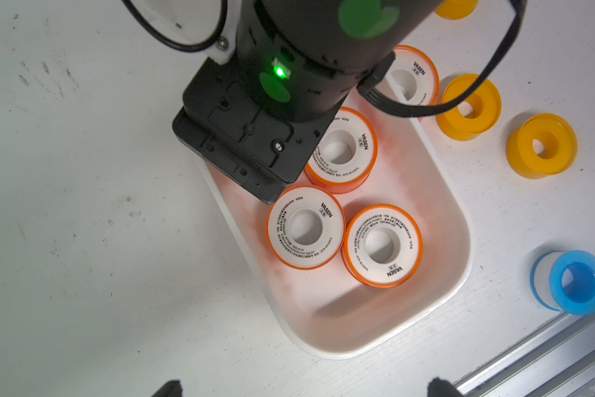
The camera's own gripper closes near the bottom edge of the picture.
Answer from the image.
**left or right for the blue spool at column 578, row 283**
Right, judging by the image.

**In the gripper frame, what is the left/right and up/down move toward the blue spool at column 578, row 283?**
Go 24.6 centimeters right and 6.8 centimeters down.

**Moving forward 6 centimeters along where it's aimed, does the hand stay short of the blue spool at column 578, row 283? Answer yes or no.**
yes

